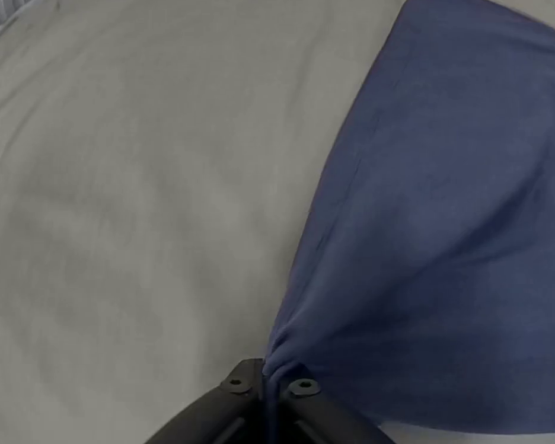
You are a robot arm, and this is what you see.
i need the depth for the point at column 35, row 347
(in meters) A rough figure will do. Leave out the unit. 0.15
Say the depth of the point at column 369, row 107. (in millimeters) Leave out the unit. 196
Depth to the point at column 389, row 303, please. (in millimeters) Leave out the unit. 140
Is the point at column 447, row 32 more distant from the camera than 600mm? Nope.
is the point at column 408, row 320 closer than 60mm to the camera Nope.
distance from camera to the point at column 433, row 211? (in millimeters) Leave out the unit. 153
